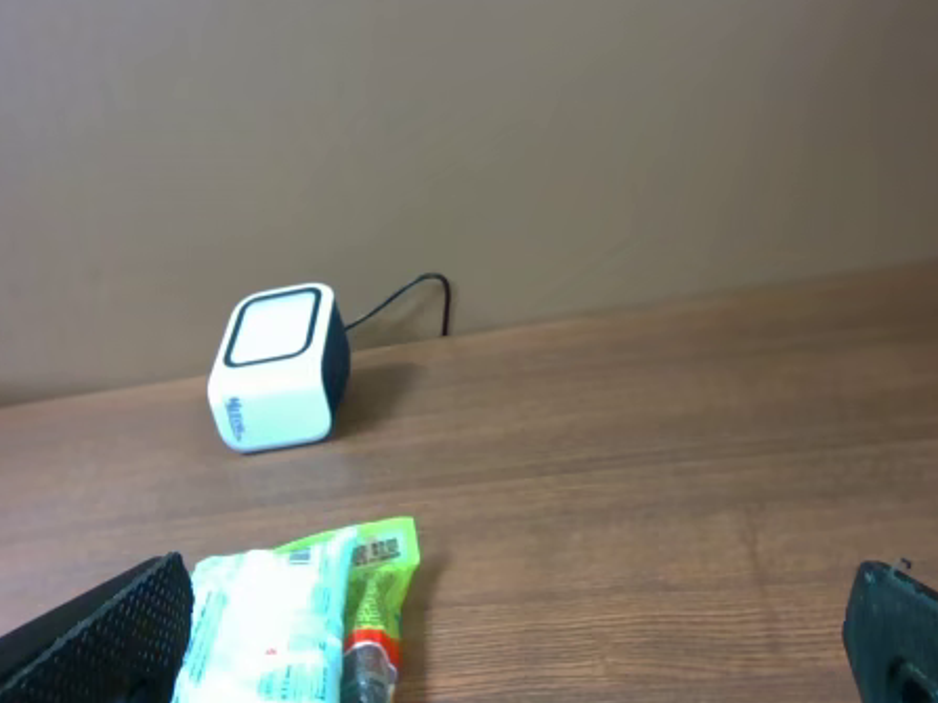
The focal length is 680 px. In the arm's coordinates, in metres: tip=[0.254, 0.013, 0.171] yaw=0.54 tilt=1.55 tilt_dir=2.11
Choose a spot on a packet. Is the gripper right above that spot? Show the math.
Packet: pixel (387, 555)
Where the gripper would land: below the picture
Error right in the picture ≈ -0.099 m
Error up in the picture ≈ 0.195 m
Picture right, in the arm's axes = (cos(yaw), sin(yaw)) = (cos(0.54), sin(0.54)) = (0.858, 0.514)
Picture up, in the arm's axes = (-sin(yaw), cos(yaw)) = (-0.514, 0.858)
Move = error right × picture right + error up × picture up = -0.099 × (0.858, 0.514) + 0.195 × (-0.514, 0.858) = (-0.185, 0.116) m
Target = tip + move = (0.254, 0.013) + (-0.185, 0.116) = (0.069, 0.129) m
Length of the move = √((-0.185)² + 0.116²) = 0.218 m
Lined up (within 0.02 m)? 0.218 ≥ 0.02, so no
